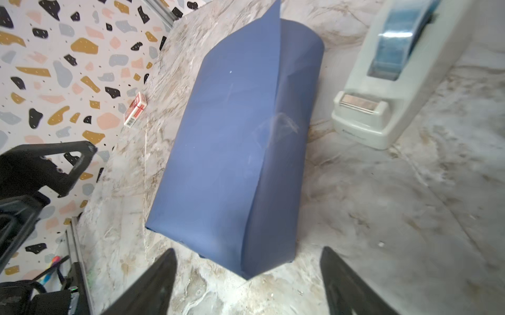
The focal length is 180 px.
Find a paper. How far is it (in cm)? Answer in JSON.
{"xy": [227, 201], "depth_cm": 12.6}
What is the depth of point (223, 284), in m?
0.196
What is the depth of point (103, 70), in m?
0.565
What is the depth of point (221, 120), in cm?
16.2
